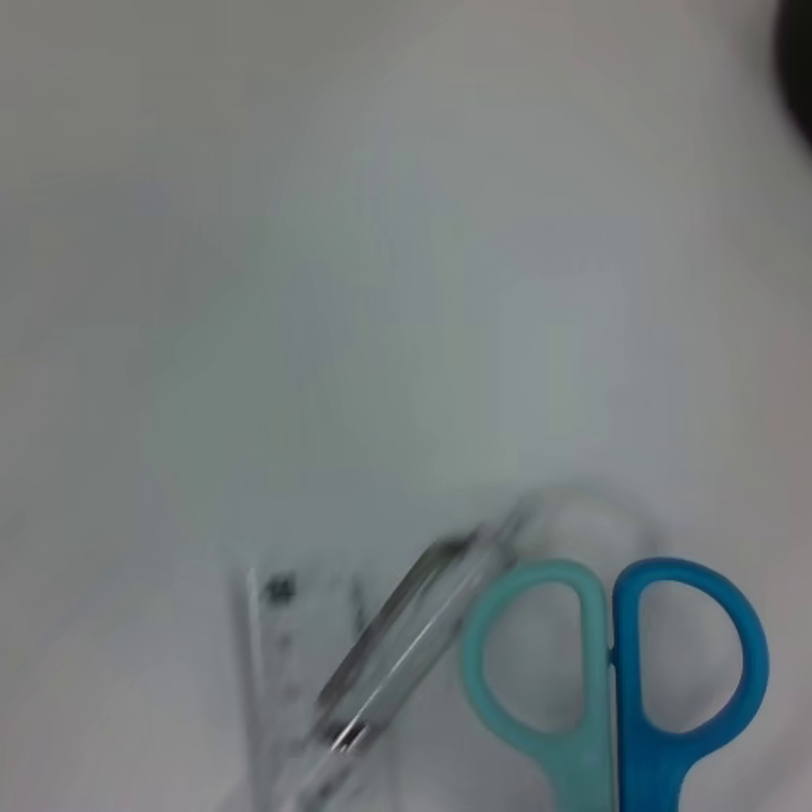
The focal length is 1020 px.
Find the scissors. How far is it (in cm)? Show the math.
Location: (576, 757)
Edges: (464, 685), (765, 685)
Span in pixels = 765 − 464 = 301 px
Real span ≈ 5.5 cm
Depth = focal length × real span / span in pixels = 1020 × 5.5 / 301 = 18.6 cm
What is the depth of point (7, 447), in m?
0.228
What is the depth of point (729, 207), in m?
0.215
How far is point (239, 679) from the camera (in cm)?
21.4
